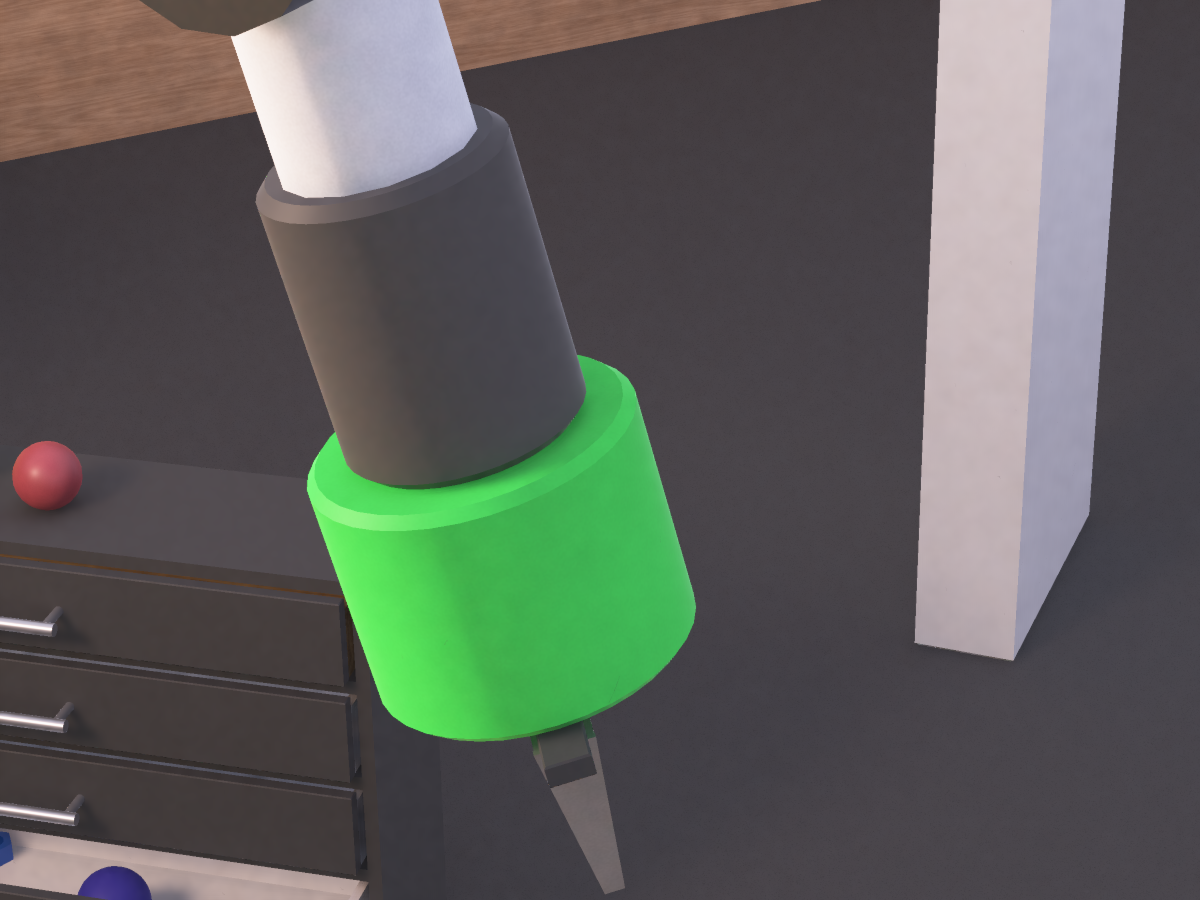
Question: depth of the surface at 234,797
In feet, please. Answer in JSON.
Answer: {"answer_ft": 7.6}

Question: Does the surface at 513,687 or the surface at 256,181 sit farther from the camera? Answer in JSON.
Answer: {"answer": "surface at 256,181"}

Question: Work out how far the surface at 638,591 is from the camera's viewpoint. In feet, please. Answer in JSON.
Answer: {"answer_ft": 2.2}

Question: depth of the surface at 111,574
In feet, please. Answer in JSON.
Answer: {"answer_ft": 7.4}

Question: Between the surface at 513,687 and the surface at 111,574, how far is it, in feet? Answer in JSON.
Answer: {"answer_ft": 5.4}

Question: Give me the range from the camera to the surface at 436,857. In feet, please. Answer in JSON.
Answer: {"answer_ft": 8.2}

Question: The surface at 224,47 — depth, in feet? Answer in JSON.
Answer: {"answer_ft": 14.8}

